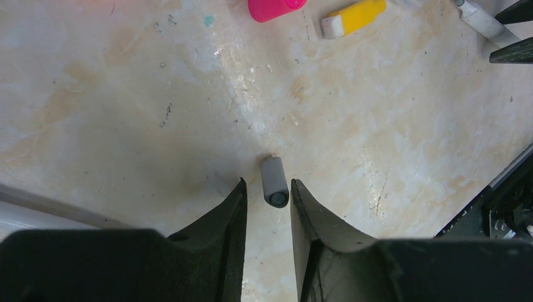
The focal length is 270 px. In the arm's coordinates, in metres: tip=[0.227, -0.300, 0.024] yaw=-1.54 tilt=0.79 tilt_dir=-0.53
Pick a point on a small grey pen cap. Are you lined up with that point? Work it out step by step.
Small grey pen cap: pixel (273, 178)
Spot straight below the gripper: (261, 180)
Offset right in the picture: about -0.001 m
Offset up in the picture: about 0.007 m
Picture right, in the arm's axes = (cos(yaw), sin(yaw)) = (cos(-1.54), sin(-1.54)) = (0.031, -1.000)
Picture up, in the arm's axes = (-sin(yaw), cos(yaw)) = (1.000, 0.031)
Move = offset right * picture right + offset up * picture up = -0.001 * (0.031, -1.000) + 0.007 * (1.000, 0.031) = (0.007, 0.001) m
New position = tip + move = (0.227, -0.300) + (0.007, 0.001) = (0.234, -0.299) m
Length of the move = sqrt(0.007^2 + 0.001^2) = 0.007 m
Lined up (within 0.02 m)? 0.007 < 0.02, so yes
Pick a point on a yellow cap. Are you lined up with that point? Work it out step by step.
Yellow cap: pixel (355, 16)
Spot straight below the gripper: (261, 180)
Offset right in the picture: about 0.050 m
Offset up in the picture: about 0.092 m
Picture right, in the arm's axes = (cos(yaw), sin(yaw)) = (cos(-1.54), sin(-1.54)) = (0.031, -1.000)
Picture up, in the arm's axes = (-sin(yaw), cos(yaw)) = (1.000, 0.031)
Move = offset right * picture right + offset up * picture up = 0.050 * (0.031, -1.000) + 0.092 * (1.000, 0.031) = (0.094, -0.047) m
New position = tip + move = (0.227, -0.300) + (0.094, -0.047) = (0.321, -0.347) m
Length of the move = sqrt(0.094^2 + (-0.047)^2) = 0.105 m
Lined up (within 0.02 m)? 0.105 >= 0.02, so no
